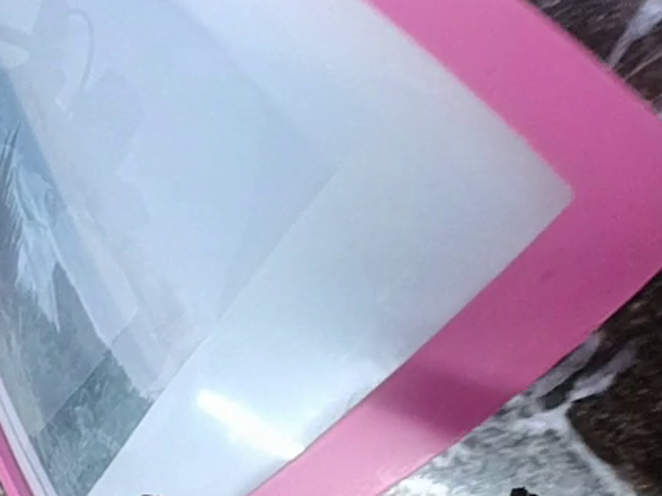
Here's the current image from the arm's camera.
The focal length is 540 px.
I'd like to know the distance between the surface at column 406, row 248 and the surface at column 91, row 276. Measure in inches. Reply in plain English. Roughly 5.3 inches.
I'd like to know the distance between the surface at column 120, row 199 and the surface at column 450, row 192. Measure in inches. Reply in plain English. Roughly 4.8 inches.
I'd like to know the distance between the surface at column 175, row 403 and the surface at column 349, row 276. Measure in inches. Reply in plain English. Roughly 3.4 inches.
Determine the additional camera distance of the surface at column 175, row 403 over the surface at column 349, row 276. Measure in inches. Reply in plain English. It's 1.6 inches farther away.
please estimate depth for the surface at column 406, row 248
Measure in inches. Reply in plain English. About 5.0 inches.
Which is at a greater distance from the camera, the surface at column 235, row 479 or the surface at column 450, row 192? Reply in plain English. I'd go with the surface at column 235, row 479.
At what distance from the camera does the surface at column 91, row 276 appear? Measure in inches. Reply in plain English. It's 7.8 inches away.
